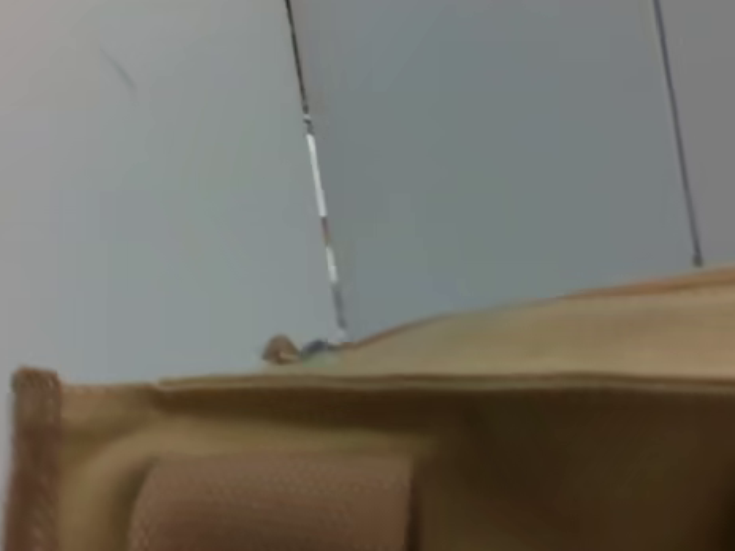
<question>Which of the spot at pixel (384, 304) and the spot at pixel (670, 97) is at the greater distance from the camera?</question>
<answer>The spot at pixel (384, 304)</answer>
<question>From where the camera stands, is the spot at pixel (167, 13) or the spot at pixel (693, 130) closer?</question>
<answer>The spot at pixel (693, 130)</answer>
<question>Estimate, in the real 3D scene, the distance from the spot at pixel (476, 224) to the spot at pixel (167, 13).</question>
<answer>32.5 centimeters</answer>
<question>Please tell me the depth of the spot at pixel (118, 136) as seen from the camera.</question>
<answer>78.0 centimeters</answer>
